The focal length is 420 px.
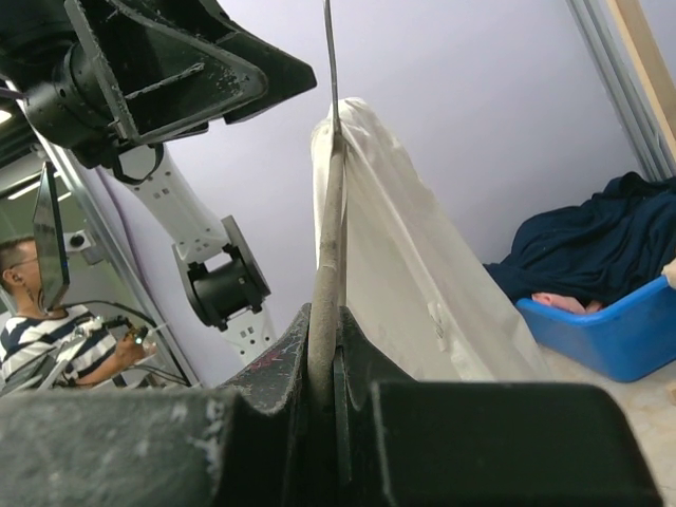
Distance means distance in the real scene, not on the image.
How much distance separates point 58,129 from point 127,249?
0.561 meters

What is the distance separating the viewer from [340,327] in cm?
11.7

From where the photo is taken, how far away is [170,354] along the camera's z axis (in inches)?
32.32

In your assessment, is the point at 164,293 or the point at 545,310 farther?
the point at 164,293

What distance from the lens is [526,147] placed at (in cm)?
82.1

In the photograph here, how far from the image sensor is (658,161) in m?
0.808

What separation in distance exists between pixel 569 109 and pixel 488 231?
0.290m

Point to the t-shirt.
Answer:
(407, 269)

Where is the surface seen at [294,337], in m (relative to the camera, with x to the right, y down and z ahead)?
(-0.012, 0.021, 0.110)

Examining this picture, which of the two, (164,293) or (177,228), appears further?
(164,293)

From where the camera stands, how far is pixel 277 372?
0.284 ft

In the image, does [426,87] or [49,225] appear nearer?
[49,225]

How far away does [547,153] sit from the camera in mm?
824

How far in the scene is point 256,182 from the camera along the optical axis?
2.665 feet

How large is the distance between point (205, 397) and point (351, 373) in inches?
2.17

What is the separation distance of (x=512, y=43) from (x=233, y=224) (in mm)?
655

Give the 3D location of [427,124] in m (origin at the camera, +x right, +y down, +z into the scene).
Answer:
(0.176, -0.261, 0.811)

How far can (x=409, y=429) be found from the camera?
3.2 cm
